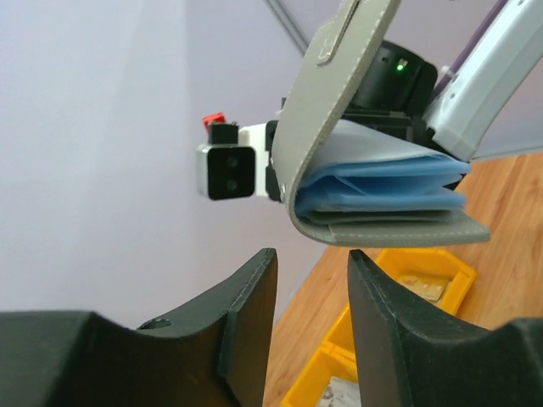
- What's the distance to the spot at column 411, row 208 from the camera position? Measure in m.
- 0.13 metres.
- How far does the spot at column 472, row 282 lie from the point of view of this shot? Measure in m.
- 0.60 metres.
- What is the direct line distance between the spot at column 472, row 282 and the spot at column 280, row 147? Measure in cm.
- 58 centimetres.
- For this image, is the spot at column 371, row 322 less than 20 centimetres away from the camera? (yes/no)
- Yes.
